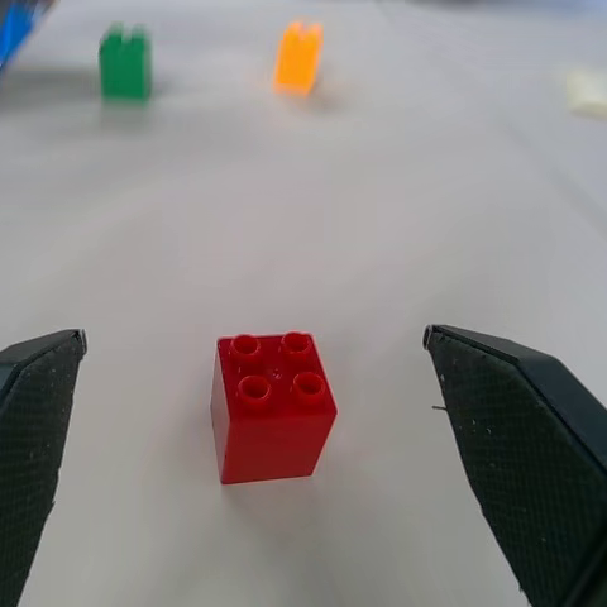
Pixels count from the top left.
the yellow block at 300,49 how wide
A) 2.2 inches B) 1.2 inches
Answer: B
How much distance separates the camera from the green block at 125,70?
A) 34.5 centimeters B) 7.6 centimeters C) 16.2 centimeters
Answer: A
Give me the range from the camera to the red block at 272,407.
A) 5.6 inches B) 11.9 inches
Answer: A
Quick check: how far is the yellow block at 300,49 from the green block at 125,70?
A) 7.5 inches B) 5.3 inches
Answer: B
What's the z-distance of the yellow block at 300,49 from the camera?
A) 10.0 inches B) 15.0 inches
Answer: B
